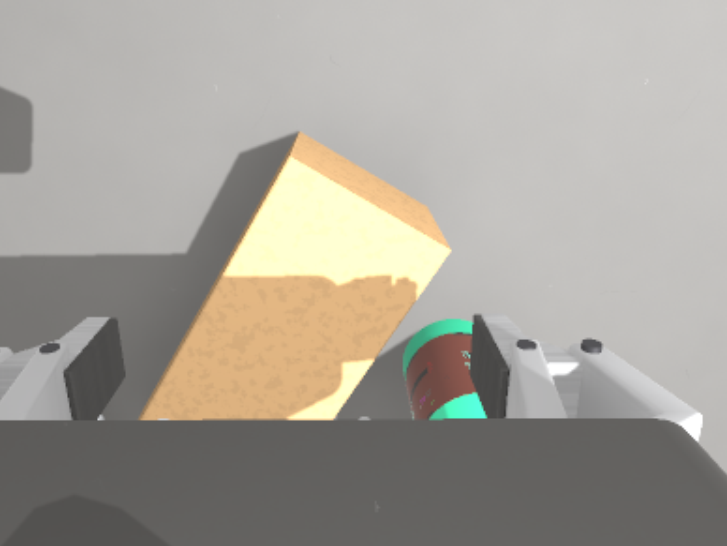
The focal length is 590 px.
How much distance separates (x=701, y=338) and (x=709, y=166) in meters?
0.090

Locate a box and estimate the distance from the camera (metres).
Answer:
(302,297), 0.227 metres

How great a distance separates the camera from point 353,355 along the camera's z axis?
23.7cm

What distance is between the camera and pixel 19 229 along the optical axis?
0.277 metres

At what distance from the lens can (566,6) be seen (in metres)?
0.253

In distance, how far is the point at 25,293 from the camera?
289mm

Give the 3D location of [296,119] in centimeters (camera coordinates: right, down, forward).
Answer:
(-3.0, -6.9, 26.4)

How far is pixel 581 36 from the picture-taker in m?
0.258

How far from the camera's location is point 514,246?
291 millimetres

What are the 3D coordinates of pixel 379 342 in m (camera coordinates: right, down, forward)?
(0.006, 0.027, 0.235)

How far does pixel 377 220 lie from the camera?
21.7 centimetres

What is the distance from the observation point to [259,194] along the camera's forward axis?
27.6cm
